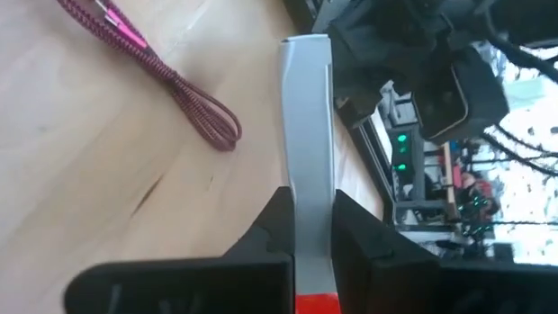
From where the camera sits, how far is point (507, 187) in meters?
3.35

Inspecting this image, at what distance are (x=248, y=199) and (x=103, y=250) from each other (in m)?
0.12

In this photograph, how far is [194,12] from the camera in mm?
227

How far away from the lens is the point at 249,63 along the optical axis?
11.05 inches

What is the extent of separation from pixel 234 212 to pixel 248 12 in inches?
7.66

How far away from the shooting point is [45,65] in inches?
5.50

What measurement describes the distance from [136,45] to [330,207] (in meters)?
0.15

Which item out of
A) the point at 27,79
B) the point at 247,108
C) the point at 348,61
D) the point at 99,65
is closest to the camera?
the point at 27,79

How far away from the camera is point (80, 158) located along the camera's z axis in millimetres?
148

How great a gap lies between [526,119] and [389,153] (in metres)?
4.00

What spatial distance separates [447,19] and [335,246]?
0.574ft

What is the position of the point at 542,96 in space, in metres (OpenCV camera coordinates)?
(3.239, -0.742, 3.564)

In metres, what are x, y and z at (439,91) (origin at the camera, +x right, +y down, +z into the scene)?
(0.122, -0.050, 0.221)

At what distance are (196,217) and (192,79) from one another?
101 mm

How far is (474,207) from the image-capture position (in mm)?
3171

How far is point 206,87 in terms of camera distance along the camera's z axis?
0.23m

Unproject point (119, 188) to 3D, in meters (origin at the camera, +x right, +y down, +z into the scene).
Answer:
(-0.089, 0.018, 0.163)

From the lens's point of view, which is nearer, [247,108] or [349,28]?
[349,28]

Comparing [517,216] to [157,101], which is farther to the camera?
[517,216]

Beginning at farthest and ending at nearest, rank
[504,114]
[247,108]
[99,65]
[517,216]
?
[517,216] > [247,108] > [504,114] > [99,65]

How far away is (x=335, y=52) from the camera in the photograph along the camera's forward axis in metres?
0.18

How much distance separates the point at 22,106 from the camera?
131 millimetres

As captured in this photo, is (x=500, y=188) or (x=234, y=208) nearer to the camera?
(x=234, y=208)
